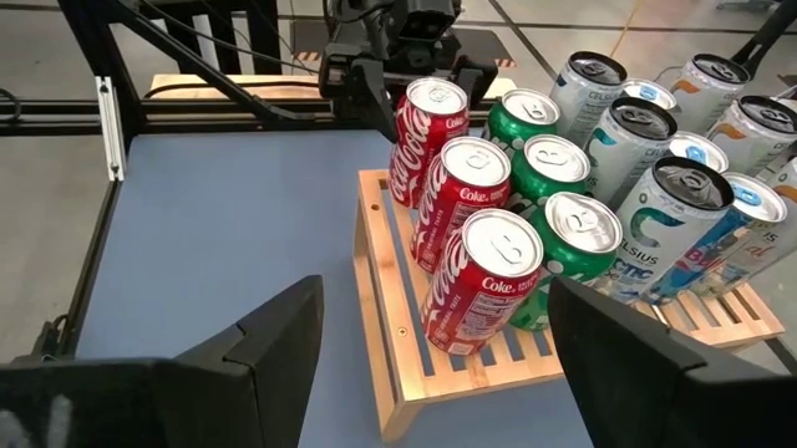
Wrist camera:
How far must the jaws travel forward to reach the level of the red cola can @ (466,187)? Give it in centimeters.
19.2 cm
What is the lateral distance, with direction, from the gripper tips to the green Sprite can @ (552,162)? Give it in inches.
Right 4.2 in
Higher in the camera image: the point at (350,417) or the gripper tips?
The gripper tips
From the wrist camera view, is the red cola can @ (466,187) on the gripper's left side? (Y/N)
N
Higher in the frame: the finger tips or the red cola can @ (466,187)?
The red cola can @ (466,187)
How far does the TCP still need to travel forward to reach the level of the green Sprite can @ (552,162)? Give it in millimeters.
222 mm
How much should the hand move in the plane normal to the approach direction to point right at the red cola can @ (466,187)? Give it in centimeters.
Right 3.5 cm, down 2.2 cm
